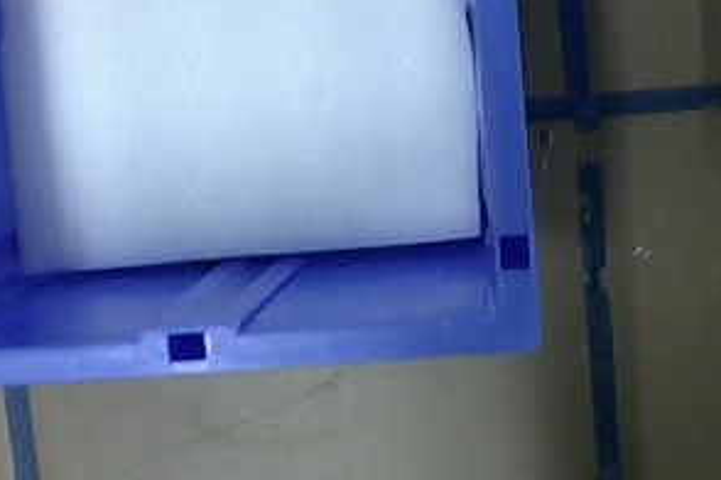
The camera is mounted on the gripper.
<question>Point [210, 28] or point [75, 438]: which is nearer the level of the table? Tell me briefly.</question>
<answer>It's point [75, 438].</answer>
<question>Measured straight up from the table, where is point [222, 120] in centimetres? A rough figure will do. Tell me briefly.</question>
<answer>It's 3cm up.</answer>
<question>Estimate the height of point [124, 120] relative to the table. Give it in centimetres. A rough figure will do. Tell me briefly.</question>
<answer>Its height is 3cm.</answer>
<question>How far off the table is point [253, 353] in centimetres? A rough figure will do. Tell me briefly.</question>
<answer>Its height is 14cm.</answer>
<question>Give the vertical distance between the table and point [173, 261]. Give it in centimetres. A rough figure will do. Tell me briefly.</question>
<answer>Its height is 3cm.</answer>
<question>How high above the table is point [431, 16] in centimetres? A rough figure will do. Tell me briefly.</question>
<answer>It's 3cm up.</answer>
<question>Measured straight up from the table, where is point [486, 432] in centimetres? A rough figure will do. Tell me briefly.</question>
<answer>Its height is 0cm.</answer>
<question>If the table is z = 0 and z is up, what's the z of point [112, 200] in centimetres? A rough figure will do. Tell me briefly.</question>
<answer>It's 3cm up.</answer>
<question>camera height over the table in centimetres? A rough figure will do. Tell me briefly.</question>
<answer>The camera is at 46cm.</answer>
